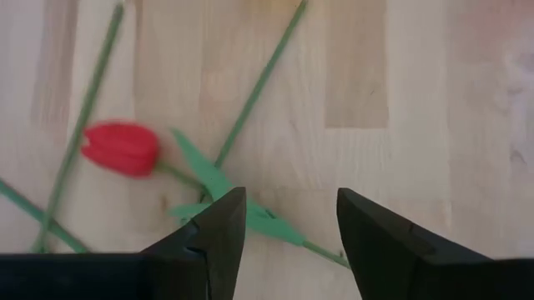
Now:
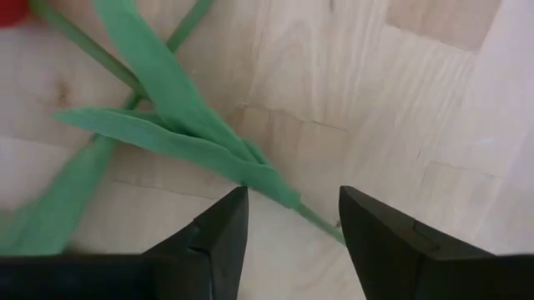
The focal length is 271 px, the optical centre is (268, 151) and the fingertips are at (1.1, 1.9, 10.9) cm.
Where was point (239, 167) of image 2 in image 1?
[262, 223]
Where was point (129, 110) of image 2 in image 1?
[199, 203]
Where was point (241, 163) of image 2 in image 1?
[263, 220]
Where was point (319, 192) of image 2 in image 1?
[319, 232]
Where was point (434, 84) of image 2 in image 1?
[369, 152]
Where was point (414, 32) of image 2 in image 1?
[343, 127]
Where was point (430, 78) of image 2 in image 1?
[365, 149]
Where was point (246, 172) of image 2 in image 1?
[266, 225]
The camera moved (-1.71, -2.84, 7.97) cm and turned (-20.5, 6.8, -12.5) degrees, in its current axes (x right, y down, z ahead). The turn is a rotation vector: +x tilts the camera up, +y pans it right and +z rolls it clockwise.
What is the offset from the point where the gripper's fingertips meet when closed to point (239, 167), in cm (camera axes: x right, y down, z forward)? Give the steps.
Match in image 1: (262, 223)
Lens distortion: small
Without the rotation = (262, 223) rotated by (20.5, -6.8, 12.5) degrees = (225, 119)
Parallax in y = 119 - 167 = -48 px
Pixels from centre = 119 - 151 = -32 px
Depth = (focal length * move down - pixels from centre * move ahead) / parallax = (271 * (-2.84) - (-32) * 7.97) / (-48) = (-769.64 - (-255.04)) / (-48) = -514.6 / (-48) = 10.7 cm
Right of the camera = (x - centre x) * depth / focal length = (239 - 268) * 10.7 / 271 = -1.1 cm
Down from the camera = (y - centre y) * depth / focal length = (167 - 151) * 10.7 / 271 = 0.6 cm
Offset = (right, down, depth) - fingertips = (-1.1, 0.6, 10.7) - (1.1, 1.9, 10.9) = (-2.2, -1.3, -0.2) cm
Between the fingers? maybe
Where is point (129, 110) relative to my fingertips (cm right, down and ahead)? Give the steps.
Match in image 1: (199, 203)
Lens distortion: small
Without the rotation = (199, 203) rotated by (20.5, -6.8, 12.5) degrees = (164, 85)
Parallax in x = 164 - 129 = 35 px
Pixels from centre = 164 - 268 = -104 px
Depth = (focal length * move right - pixels from centre * move ahead) / parallax = (271 * (-1.71) - (-104) * 7.97) / 35 = (-463.41 - (-828.88)) / 35 = 365.47 / 35 = 10.4 cm
Right of the camera = (x - centre x) * depth / focal length = (129 - 268) * 10.4 / 271 = -5.3 cm
Down from the camera = (y - centre y) * depth / focal length = (110 - 151) * 10.4 / 271 = -1.6 cm
Offset = (right, down, depth) - fingertips = (-5.3, -1.6, 10.4) - (1.1, 1.9, 10.9) = (-6.4, -3.5, -0.5) cm
Between the fingers? no
